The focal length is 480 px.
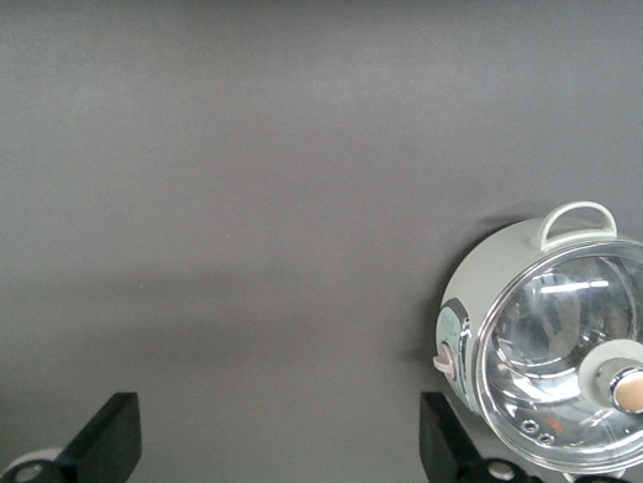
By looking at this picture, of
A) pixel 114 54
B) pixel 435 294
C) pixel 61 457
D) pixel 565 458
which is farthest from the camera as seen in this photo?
pixel 435 294

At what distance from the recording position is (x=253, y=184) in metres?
0.549

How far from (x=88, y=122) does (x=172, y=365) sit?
30.7 centimetres

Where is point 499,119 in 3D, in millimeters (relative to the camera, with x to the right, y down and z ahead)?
(200, -138, 544)

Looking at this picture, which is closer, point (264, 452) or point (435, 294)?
point (435, 294)

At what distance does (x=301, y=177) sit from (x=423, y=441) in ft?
1.405

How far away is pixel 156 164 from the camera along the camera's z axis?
0.540 m

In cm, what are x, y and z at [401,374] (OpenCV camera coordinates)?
(10.1, 16.8, 60.7)

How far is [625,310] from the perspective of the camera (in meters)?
0.542

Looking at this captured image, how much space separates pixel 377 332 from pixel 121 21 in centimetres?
46.2

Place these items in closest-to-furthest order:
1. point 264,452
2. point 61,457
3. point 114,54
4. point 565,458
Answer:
point 61,457
point 565,458
point 114,54
point 264,452

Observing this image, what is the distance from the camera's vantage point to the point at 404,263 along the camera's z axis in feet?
1.889

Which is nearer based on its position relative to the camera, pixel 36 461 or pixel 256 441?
pixel 36 461

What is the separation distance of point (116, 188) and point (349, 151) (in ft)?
0.896

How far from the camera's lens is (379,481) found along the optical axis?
63.9 centimetres

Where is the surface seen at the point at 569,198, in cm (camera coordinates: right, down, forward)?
(28.9, -5.0, 56.6)

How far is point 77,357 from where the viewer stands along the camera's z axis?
58.7cm

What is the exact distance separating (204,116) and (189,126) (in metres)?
0.020

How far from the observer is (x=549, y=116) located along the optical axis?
0.545 metres

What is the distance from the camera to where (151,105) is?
0.526 meters

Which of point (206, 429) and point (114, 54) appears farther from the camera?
point (206, 429)

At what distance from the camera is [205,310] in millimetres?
580

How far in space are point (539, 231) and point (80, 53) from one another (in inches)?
20.30
